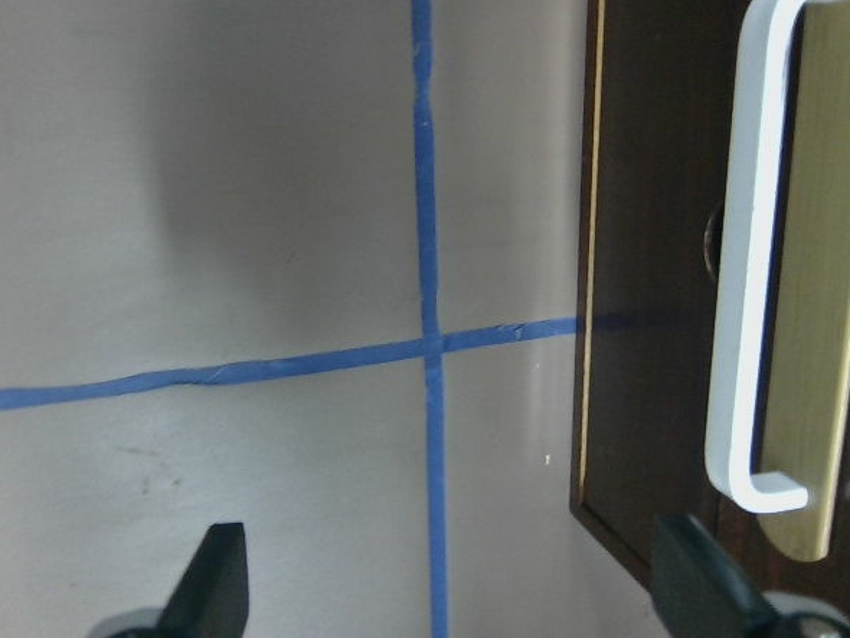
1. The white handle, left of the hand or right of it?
right
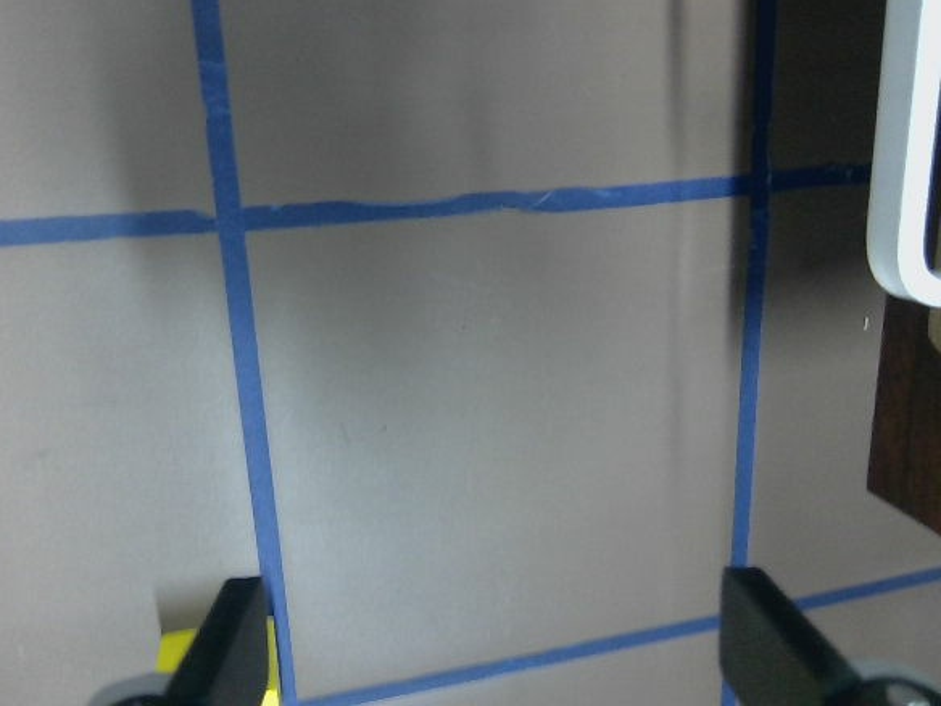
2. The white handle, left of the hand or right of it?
right
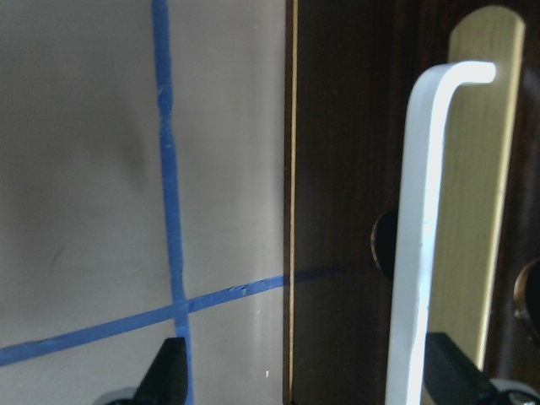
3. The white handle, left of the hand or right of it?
right
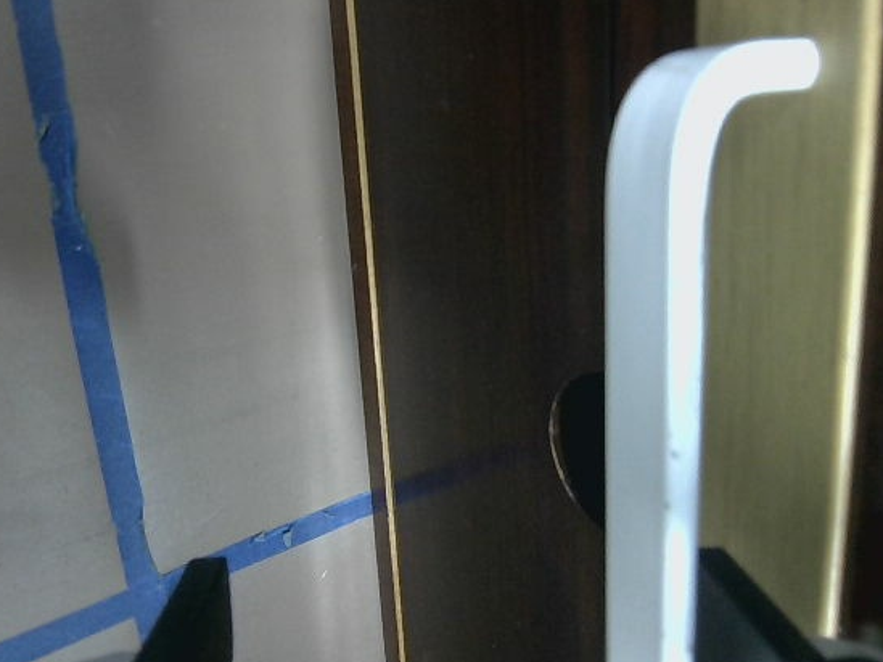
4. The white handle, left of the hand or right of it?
right
